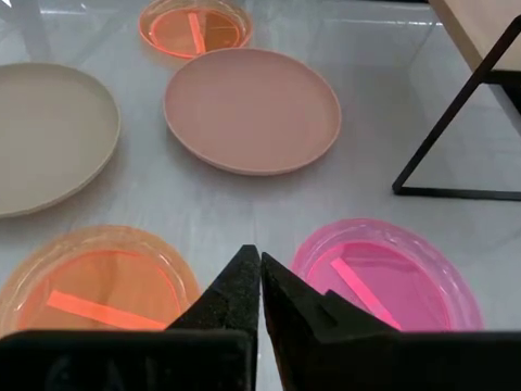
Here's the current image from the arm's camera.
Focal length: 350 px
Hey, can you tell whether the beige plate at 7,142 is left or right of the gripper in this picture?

left

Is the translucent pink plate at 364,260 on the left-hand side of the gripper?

no

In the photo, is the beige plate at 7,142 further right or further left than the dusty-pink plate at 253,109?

left

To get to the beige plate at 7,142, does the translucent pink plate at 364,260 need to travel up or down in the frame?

up

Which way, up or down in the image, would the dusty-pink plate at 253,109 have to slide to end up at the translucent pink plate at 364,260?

down

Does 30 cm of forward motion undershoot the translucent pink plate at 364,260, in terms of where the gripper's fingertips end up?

no

